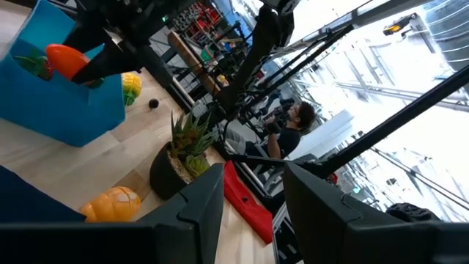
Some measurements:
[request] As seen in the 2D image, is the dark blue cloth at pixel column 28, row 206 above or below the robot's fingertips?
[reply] below
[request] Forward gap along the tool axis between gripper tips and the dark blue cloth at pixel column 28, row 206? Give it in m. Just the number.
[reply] 0.074
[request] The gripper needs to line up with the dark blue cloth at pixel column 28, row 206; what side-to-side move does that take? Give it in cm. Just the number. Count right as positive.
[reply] -19.2
